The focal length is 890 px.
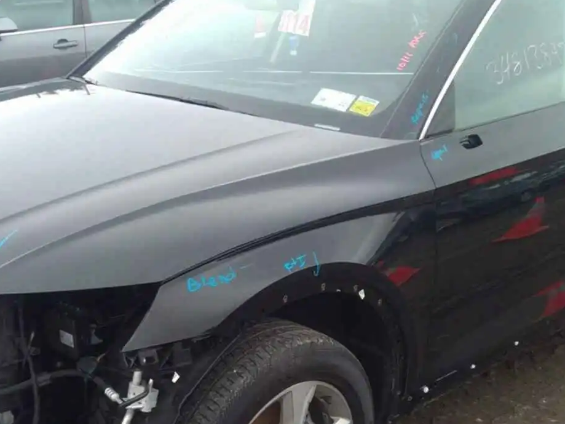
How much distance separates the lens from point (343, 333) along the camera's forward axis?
2876 mm

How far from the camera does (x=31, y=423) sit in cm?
227

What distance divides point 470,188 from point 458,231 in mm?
150

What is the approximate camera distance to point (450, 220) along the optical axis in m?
2.91

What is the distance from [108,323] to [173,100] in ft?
3.87

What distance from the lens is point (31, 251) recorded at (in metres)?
2.12

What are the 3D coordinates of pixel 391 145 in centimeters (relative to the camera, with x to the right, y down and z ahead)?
(34, -20, 283)

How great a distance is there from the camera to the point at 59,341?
2.29m

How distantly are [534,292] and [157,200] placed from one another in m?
1.71

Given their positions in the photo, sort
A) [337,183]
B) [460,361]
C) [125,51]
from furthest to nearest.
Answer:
[125,51], [460,361], [337,183]

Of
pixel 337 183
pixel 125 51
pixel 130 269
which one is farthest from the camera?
pixel 125 51

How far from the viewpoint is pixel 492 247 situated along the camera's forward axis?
3.11 m

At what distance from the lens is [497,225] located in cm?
310

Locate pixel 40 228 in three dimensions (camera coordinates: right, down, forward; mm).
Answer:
(-603, 40, 2193)

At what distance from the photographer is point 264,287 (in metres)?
2.34

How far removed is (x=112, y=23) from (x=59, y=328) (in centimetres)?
625

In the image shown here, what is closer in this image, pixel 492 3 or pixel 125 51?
pixel 492 3

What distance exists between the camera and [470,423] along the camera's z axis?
3761mm

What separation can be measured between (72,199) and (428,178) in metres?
1.14

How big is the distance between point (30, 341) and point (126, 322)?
0.86ft

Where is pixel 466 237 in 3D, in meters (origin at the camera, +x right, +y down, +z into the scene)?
(0.61, 0.09, 2.98)

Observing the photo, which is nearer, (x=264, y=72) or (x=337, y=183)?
(x=337, y=183)
